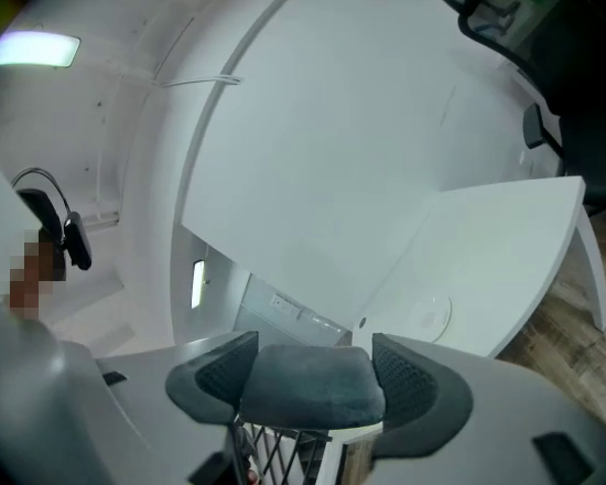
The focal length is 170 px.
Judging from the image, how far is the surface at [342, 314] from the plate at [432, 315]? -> about 24.4 inches
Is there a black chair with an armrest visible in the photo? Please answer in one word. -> Yes
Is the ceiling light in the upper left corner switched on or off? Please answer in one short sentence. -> The light is switched on.
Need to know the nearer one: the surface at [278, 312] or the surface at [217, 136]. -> the surface at [217, 136]
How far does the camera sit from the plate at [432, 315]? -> about 13.3 inches
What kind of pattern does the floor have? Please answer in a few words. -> Brown wood-grain pattern
